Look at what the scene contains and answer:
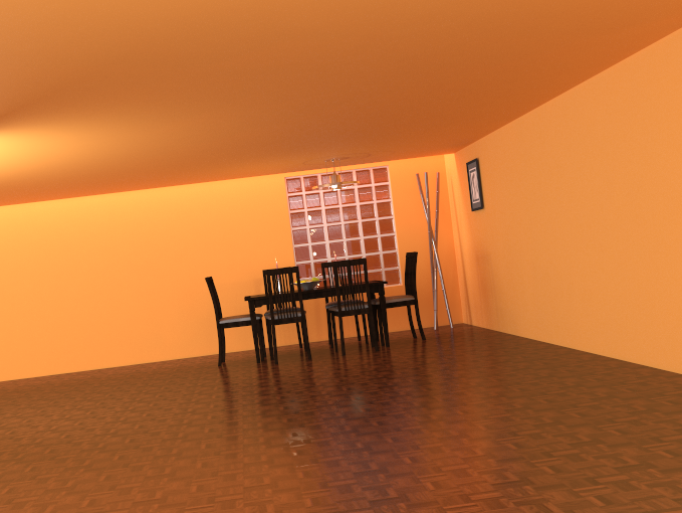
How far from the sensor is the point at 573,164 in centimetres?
593

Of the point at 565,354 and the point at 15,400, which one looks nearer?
the point at 565,354

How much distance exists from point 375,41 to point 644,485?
6.84 feet

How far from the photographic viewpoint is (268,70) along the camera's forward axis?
4130 mm

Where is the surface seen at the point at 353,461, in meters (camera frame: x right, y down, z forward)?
(0.05, 0.83, 3.58)

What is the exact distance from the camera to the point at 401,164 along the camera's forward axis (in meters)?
9.30

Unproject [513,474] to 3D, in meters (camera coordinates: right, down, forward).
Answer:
(0.60, 0.76, 3.11)

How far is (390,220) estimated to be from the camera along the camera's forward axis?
9291 millimetres

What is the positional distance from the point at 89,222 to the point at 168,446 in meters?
5.06

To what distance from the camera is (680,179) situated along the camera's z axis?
4570 mm

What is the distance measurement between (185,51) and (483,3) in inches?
46.4

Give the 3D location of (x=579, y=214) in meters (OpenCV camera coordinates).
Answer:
(1.55, -0.27, 5.92)

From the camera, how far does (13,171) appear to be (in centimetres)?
625

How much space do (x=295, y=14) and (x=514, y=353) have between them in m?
3.76

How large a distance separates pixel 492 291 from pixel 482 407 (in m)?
3.78

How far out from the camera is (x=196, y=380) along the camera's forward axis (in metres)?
6.95

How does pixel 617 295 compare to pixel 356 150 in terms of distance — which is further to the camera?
pixel 356 150

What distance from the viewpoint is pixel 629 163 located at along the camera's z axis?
511 centimetres

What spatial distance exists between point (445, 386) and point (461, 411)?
847 millimetres

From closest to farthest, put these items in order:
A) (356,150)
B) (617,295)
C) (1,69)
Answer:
(1,69) → (617,295) → (356,150)

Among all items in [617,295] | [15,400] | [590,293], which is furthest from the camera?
[15,400]

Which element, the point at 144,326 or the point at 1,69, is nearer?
the point at 1,69

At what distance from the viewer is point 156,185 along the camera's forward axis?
330 inches
